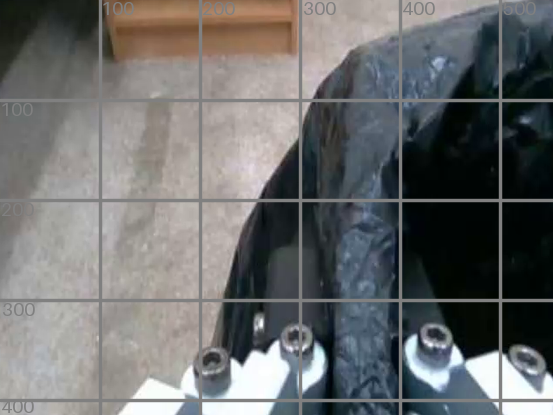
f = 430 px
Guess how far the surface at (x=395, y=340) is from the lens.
Approx. 0.09 m
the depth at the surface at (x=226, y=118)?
Approx. 0.81 m
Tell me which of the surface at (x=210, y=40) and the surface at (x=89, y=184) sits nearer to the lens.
The surface at (x=89, y=184)
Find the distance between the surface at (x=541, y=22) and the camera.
Approx. 0.15 m
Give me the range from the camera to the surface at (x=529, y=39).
Approx. 0.15 m
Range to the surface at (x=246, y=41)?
Approx. 0.96 m
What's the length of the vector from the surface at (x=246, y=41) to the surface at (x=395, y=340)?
Approx. 0.92 m
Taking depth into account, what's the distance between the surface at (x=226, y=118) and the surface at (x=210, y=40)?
Approx. 0.21 m
